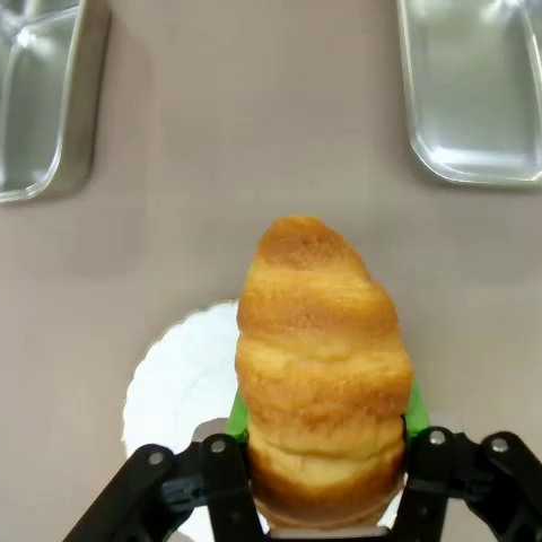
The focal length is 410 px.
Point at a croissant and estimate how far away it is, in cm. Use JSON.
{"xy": [321, 328], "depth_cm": 10.6}
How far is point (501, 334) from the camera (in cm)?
27.0
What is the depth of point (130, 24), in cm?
26.0
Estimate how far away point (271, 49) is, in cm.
25.8
